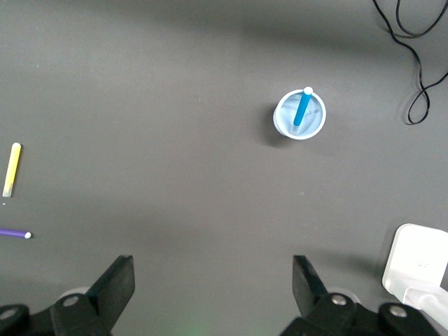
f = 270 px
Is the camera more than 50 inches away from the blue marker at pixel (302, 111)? No.
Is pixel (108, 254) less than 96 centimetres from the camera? Yes.
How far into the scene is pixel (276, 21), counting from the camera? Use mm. 566 millimetres.
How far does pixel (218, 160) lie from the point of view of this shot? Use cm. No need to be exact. 61 centimetres.
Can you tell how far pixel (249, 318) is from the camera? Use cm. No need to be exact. 65 centimetres.
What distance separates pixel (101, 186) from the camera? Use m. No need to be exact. 0.63 metres.
